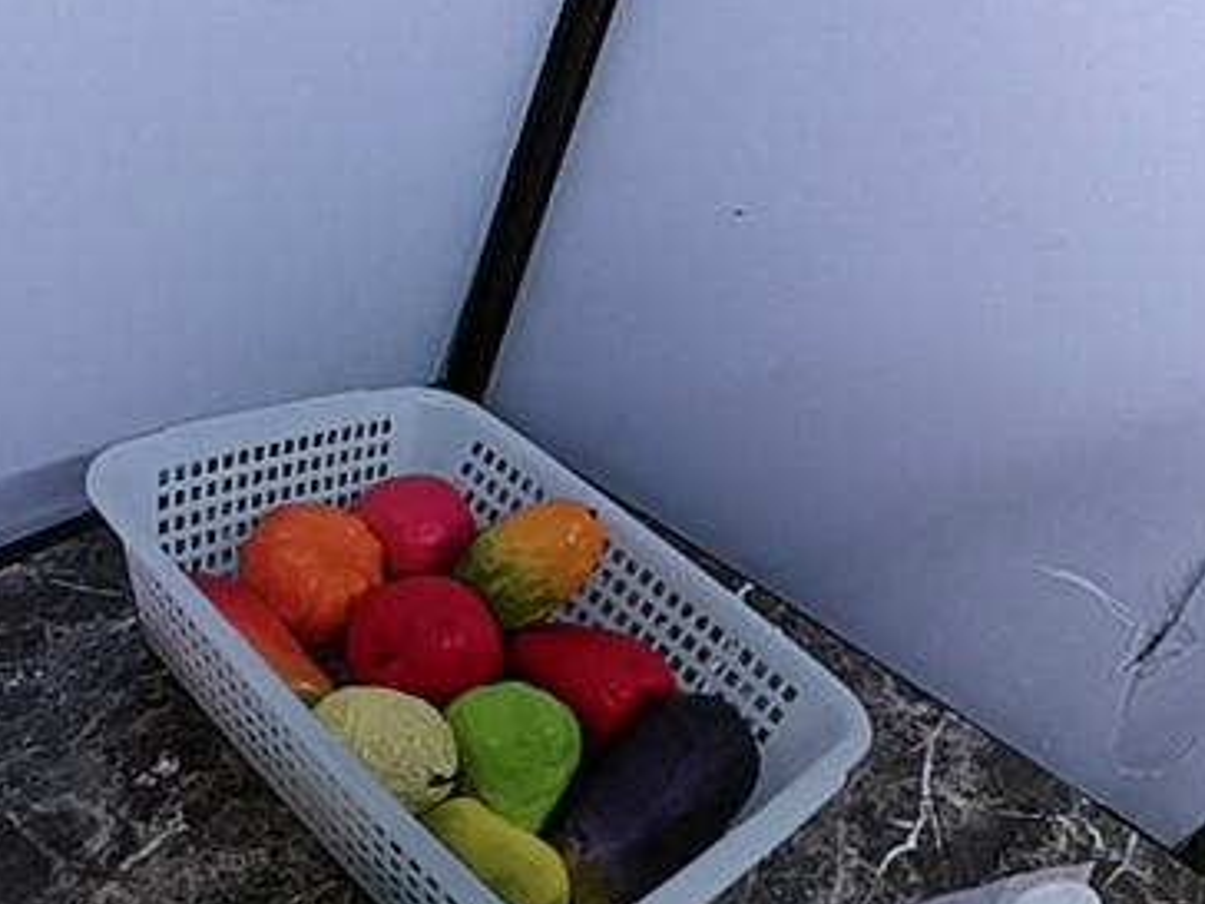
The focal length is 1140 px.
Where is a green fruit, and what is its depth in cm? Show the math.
Location: (524, 743)
Edge pixels: (449, 705), (568, 784)
Size in the image = √((568 - 449)² + (784 - 705)²) = 143 px
Physical size ≈ 6.7 cm
Depth = focal length × physical size / size in the image = 1140 × 6.7 / 143 = 53.4 cm
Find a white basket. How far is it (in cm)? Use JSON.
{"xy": [183, 495], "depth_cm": 57.4}
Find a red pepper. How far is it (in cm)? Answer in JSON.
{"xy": [604, 677], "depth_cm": 56.7}
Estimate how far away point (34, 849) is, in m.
0.458
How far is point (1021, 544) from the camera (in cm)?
78.5
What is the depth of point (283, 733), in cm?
46.7
